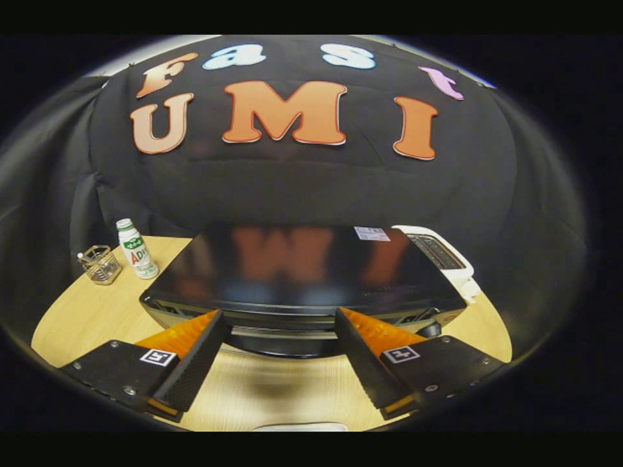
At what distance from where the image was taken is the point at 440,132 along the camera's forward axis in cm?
56.9

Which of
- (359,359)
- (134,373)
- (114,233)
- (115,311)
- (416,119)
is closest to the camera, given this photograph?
(134,373)

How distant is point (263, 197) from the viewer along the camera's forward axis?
2.251ft

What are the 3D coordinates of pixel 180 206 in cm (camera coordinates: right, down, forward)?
(-49.0, -12.4, 69.1)

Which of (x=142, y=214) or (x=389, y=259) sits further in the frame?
(x=142, y=214)

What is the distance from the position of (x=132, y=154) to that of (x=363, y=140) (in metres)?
0.87

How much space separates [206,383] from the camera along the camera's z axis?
20.5cm

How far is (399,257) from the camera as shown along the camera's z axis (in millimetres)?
294

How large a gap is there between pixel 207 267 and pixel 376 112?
67.4 cm

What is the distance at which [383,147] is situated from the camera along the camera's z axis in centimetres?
60.7

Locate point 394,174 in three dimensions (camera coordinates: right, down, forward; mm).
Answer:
(286, -225, 654)

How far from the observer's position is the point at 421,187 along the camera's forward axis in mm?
675

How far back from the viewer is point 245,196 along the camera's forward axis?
681mm

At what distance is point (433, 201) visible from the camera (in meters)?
0.70

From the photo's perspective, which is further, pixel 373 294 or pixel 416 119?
pixel 416 119

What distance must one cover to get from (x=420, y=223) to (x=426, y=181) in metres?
0.19

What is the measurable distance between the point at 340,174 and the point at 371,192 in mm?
127

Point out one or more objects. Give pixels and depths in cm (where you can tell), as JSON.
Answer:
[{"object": "green label", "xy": [137, 250], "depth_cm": 38.6}, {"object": "white pop-up toaster", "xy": [440, 256], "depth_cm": 40.9}, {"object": "wire basket", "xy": [100, 264]}, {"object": "black toaster oven", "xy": [300, 266], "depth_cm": 25.3}]
